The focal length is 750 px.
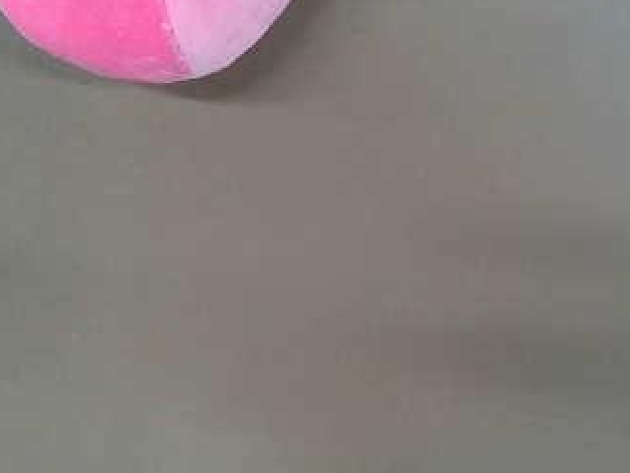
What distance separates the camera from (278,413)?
1.999ft

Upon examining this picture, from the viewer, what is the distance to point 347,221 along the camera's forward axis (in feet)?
1.846

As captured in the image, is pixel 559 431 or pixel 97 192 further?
pixel 559 431

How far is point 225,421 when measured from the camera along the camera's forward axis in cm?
61.1

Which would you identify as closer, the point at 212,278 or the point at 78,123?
the point at 78,123

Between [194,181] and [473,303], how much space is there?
233 millimetres

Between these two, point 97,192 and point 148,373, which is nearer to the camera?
point 97,192

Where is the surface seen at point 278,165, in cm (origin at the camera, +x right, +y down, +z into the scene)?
(-2.6, -5.1, 55.0)

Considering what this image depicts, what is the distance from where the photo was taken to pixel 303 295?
22.83 inches

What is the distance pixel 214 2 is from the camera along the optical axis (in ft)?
1.324

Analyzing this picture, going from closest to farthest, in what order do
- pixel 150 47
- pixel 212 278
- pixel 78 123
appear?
1. pixel 150 47
2. pixel 78 123
3. pixel 212 278

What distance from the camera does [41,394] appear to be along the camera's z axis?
602 millimetres

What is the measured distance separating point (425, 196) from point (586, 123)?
12.9 centimetres

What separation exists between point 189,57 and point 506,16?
0.761 feet

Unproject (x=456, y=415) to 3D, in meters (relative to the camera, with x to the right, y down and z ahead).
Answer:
(0.117, 0.147, 0.612)

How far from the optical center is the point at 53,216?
559mm

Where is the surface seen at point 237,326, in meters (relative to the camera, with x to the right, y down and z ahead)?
(-0.060, 0.070, 0.587)

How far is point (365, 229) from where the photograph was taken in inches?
22.22

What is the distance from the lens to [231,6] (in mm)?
415

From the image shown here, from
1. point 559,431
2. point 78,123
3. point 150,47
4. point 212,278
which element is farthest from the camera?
point 559,431

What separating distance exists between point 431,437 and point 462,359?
0.074 m

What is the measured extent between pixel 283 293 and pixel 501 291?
0.169 metres

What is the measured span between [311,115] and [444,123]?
3.81 inches
